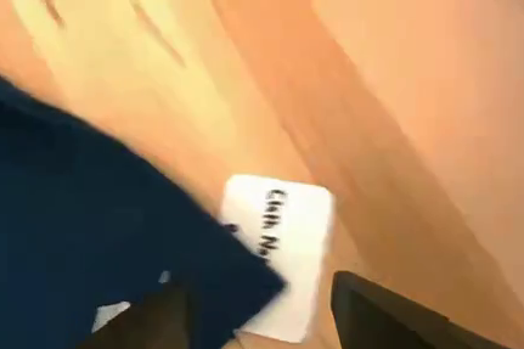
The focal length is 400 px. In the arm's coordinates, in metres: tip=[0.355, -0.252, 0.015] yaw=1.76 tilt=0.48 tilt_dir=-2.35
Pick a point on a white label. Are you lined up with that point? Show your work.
White label: at (282, 254)
Where the gripper would land: (273, 283)
Error right in the picture ≈ 0.003 m
Error up in the picture ≈ 0.009 m
Picture right, in the arm's axes = (cos(yaw), sin(yaw)) = (cos(1.76), sin(1.76)) = (-0.188, 0.982)
Picture up, in the arm's axes = (-sin(yaw), cos(yaw)) = (-0.982, -0.188)
Move = error right · picture right + error up · picture up = 0.003 · (-0.188, 0.982) + 0.009 · (-0.982, -0.188) = (-0.009, 0.001) m
Target = tip + move = (0.355, -0.252) + (-0.009, 0.001) = (0.346, -0.251) m
Length of the move = √((-0.009)² + 0.001²) = 0.009 m
Lined up (within 0.02 m)? 0.009 < 0.02, so yes
